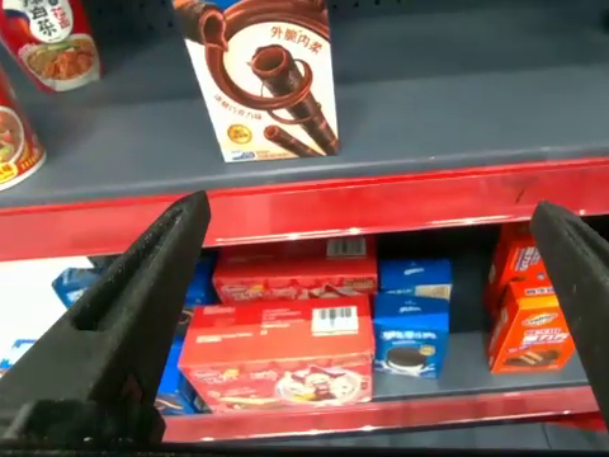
What's farther from the viewpoint: the point at <584, 131> or the point at <551, 400>?
A) the point at <584, 131>
B) the point at <551, 400>
B
In terms of distance from the camera, does the point at <108, 108> exceed the point at <339, 422>?
A) Yes
B) No
B
Report the depth value at the point at <152, 267>.
A) 14 cm
B) 10 cm
B
I'd like the distance from the camera to the point at <55, 357>.
A) 2 cm
B) 3 cm
C) 8 cm
C
Could you work out the distance between the point at <584, 131> and the point at <357, 288>?
A) 34 cm
B) 74 cm
A
How long would a straight line from the point at <152, 267> to the point at <551, 400> be?
A) 66 cm
B) 140 cm
A
how far is the point at <339, 422> from the point at <108, 108> in real life
A) 10 cm
B) 50 cm
C) 17 cm
D) 29 cm
B
